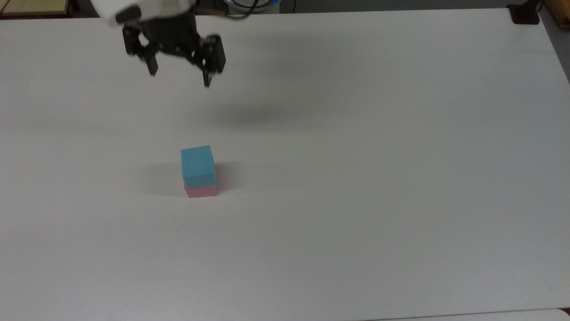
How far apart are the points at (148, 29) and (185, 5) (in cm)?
7.0
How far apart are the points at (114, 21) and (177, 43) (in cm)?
11.6
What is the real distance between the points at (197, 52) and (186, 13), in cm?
9.4
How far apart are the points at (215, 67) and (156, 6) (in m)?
0.15
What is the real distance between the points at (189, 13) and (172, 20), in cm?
2.8
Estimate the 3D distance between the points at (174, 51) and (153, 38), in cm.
5.6
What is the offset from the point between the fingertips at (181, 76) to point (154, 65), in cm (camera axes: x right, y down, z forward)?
-4.1, -1.6, -1.3
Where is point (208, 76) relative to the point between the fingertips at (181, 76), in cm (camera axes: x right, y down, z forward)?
5.1, 0.5, -2.5
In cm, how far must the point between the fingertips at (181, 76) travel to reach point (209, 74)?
6.2
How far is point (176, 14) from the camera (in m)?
0.52
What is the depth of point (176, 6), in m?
0.50
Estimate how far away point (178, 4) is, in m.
0.50
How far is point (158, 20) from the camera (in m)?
0.52
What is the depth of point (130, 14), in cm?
48.0
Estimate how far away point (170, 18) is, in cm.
51.5
